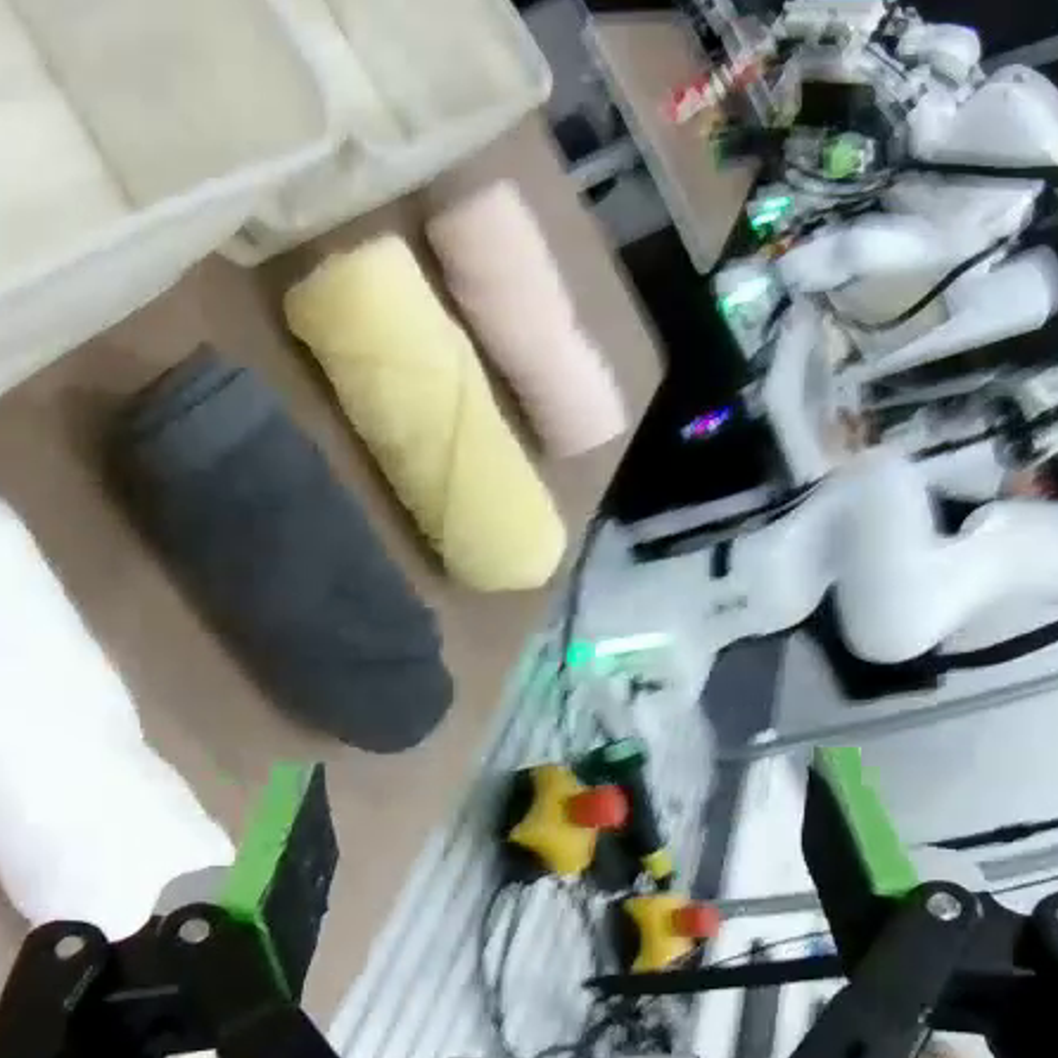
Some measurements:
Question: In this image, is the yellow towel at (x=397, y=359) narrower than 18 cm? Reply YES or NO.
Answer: YES.

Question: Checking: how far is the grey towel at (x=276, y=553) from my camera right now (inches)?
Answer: 13.7 in.

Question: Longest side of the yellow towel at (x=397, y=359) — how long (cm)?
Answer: 22.6 cm.

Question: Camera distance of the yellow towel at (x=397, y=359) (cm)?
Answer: 46.7 cm.

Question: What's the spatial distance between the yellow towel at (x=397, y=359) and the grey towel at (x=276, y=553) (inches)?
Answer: 6.4 in.

